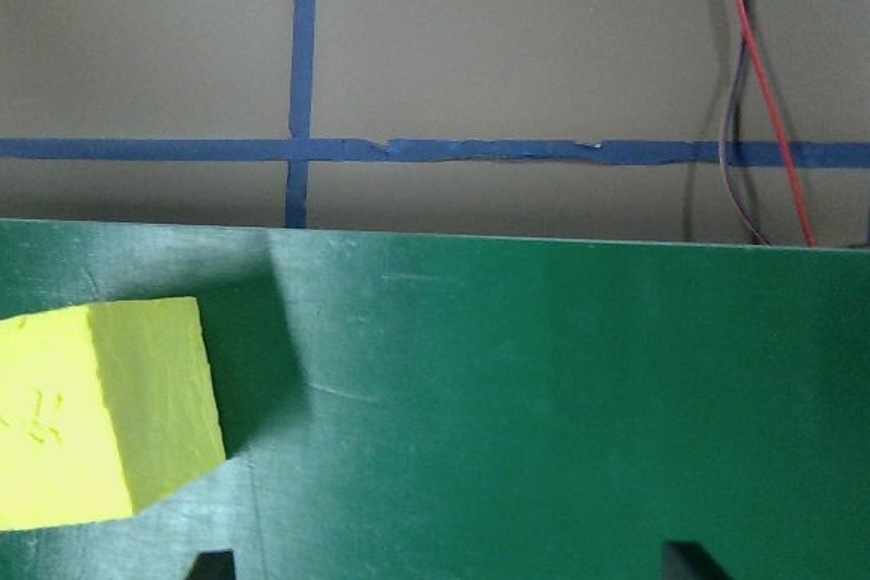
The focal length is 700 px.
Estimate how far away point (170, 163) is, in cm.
32.7
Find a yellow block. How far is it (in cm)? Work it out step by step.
Pixel: (74, 413)
Edges: (59, 308), (99, 520)
Apparent size = √((99 - 59)² + (520 - 308)²) = 216 px
Actual size ≈ 6.2 cm
Distance from the camera = focal length × actual size / apparent size = 700 × 6.2 / 216 = 20.1 cm
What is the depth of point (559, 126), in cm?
28.7
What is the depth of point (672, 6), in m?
0.276
